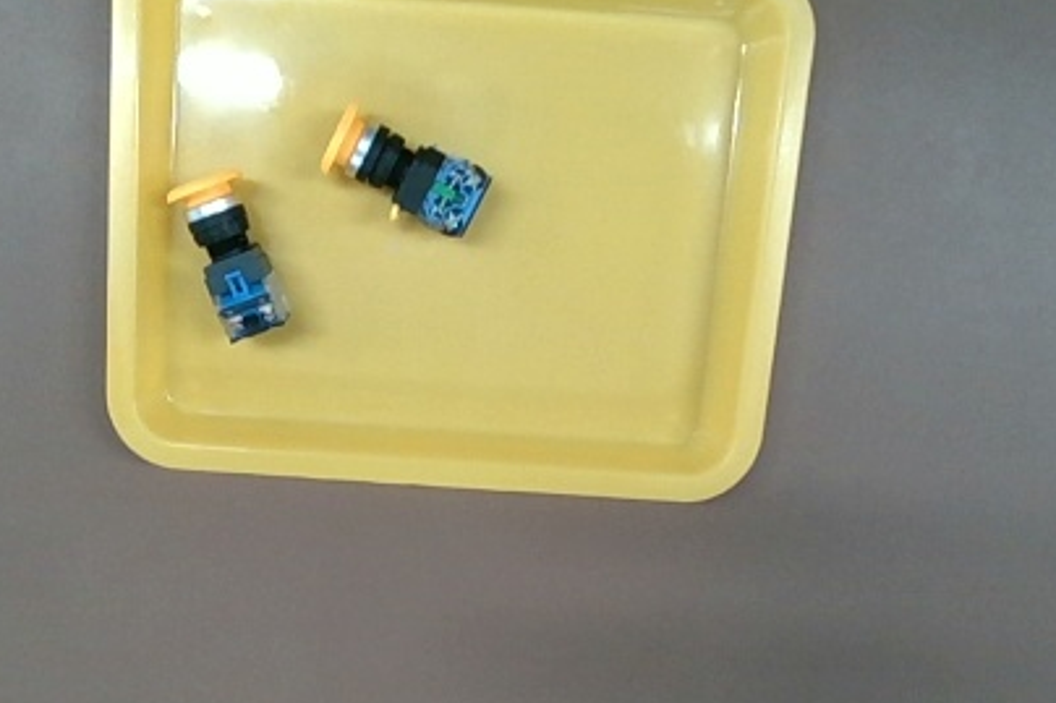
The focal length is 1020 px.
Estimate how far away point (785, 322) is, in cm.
53.1
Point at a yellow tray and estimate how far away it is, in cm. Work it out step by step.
Location: (576, 346)
Edges: (110, 186), (785, 233)
Size in the image = √((785 - 110)² + (233 - 186)²) = 677 px
Actual size ≈ 33.6 cm
Distance from the camera = focal length · actual size / size in the image = 1020 · 33.6 / 677 = 50.6 cm
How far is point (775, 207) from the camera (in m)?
0.50
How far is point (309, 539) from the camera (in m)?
0.55
